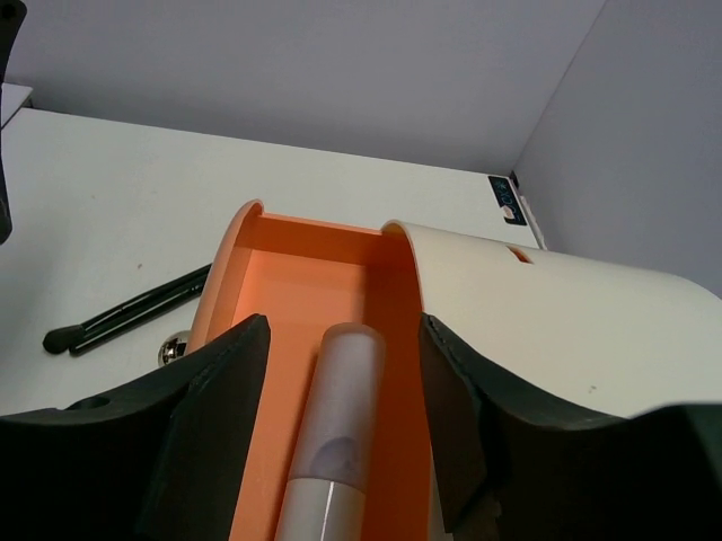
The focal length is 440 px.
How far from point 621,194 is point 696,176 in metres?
0.09

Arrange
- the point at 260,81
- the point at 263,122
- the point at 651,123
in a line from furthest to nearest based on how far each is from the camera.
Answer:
the point at 263,122
the point at 260,81
the point at 651,123

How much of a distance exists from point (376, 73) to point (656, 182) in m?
0.38

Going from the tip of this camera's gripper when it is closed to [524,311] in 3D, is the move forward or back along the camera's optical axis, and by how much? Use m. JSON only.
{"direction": "forward", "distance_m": 0.019}

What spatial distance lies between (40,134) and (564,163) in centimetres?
69.2

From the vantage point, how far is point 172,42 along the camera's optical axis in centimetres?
57.1

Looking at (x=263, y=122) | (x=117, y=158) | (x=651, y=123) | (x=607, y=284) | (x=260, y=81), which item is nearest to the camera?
(x=607, y=284)

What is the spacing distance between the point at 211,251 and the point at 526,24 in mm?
501

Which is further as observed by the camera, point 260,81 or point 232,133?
point 232,133

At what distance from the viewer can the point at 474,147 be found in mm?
718

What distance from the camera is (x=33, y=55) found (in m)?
0.57

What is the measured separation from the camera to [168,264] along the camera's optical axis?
460mm

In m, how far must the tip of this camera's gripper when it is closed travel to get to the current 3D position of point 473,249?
0.08

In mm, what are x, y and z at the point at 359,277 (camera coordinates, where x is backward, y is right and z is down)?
(-259, -1, 0)

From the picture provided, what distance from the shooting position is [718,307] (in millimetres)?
204

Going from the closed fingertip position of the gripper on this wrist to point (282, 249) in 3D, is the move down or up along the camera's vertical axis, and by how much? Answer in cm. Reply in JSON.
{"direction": "up", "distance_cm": 3.3}

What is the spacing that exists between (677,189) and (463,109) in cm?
32.7

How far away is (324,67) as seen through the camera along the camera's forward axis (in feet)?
1.99

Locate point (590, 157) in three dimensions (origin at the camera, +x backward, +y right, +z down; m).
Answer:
(-0.568, 0.298, -0.156)

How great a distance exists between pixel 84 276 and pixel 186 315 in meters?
0.11

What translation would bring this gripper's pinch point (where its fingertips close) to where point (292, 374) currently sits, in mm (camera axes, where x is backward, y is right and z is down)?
(-68, -27, 31)

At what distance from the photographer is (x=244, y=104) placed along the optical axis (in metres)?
0.64

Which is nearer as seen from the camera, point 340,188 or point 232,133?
point 340,188

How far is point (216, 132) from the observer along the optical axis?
0.67 m

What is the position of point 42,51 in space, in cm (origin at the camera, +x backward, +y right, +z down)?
(-57.0, -41.6, -29.5)

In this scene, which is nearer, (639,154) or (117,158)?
(639,154)

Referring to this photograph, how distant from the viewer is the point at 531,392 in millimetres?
84
